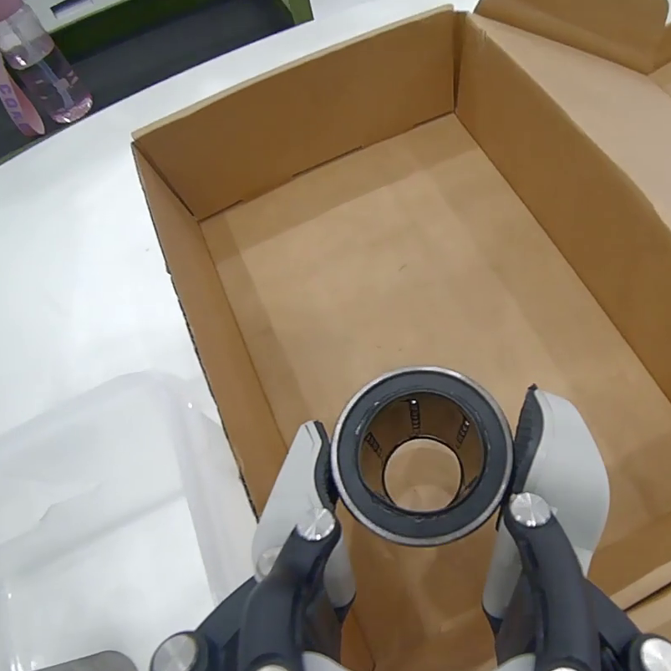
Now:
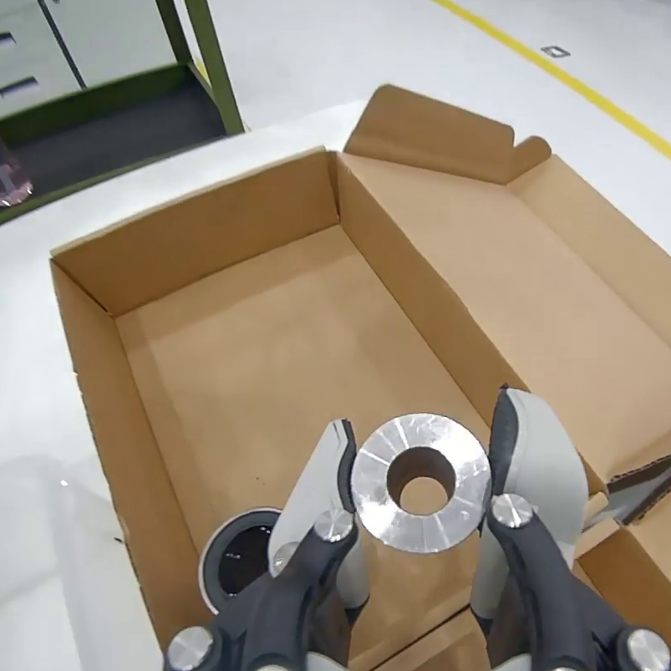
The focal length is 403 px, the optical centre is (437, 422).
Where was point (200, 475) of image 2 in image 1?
[305, 405]
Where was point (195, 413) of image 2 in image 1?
[296, 334]
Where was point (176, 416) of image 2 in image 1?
[275, 337]
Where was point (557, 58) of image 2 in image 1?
out of view
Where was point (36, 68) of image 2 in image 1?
out of view
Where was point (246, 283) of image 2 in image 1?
[346, 184]
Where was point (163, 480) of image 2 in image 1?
[266, 409]
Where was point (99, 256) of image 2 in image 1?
[185, 143]
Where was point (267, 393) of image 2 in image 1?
[377, 314]
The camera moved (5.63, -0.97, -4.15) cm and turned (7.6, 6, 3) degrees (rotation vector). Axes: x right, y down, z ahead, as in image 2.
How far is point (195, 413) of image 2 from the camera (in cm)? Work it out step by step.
Same point in image 1: (296, 334)
Lens distortion: small
With the camera's turn undone = (296, 334) rotated by (-7.6, -6, -3) degrees = (247, 395)
Disparity in x = 247 - 195 = 52 px
Pixels from centre = 247 - 437 = -190 px
Depth = (focal length * move right - pixels from centre * move ahead) / disparity = (403 * 5.63 - (-190) * (-4.15)) / 52 = (2268.89 - 788.5) / 52 = 1480.39 / 52 = 28.5 cm
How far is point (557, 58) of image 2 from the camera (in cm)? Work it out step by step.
Same point in image 1: out of view, so can't triangulate
Estimated depth ~ 186.3 cm
